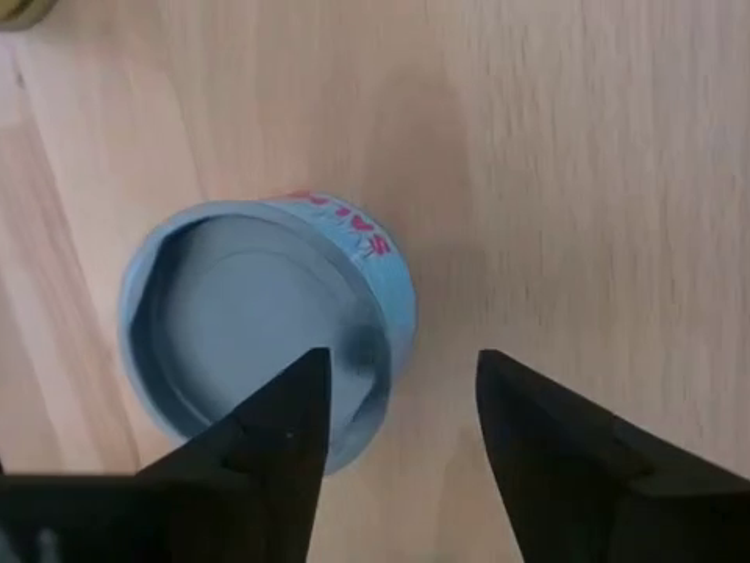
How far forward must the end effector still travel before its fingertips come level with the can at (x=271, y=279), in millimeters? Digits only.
9
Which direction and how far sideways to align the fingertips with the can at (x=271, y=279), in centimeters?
left: 3.0
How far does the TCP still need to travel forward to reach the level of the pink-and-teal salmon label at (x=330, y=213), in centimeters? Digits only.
1.5
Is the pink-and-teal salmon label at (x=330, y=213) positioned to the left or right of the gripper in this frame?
left
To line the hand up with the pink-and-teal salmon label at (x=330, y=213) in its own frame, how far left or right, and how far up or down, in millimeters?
left: 17 and up: 30
